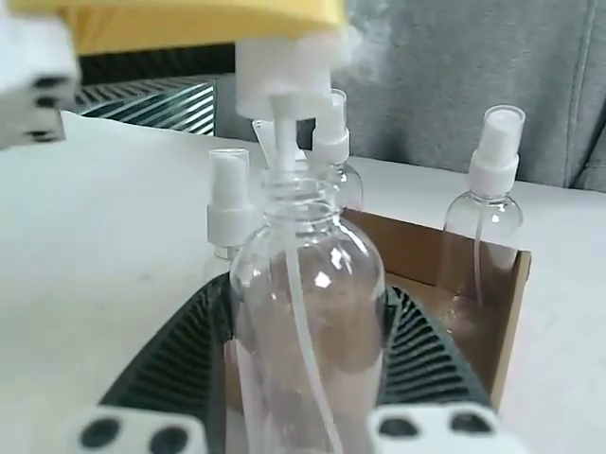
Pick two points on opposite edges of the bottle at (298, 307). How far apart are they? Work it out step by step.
Physical size: about 4.1 cm
Edge pixels: (234, 307), (382, 307)
Size in the image = 382 - 234 = 148 px
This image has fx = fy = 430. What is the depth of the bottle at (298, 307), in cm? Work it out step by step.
Depth = focal length * physical size / size in the image = 430 * 4.1 / 148 = 11.9 cm
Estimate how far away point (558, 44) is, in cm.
38.1
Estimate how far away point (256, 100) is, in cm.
9.9
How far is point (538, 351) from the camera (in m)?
0.278
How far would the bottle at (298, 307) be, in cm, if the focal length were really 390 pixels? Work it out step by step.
Depth = focal length * physical size / size in the image = 390 * 4.1 / 148 = 10.8 cm
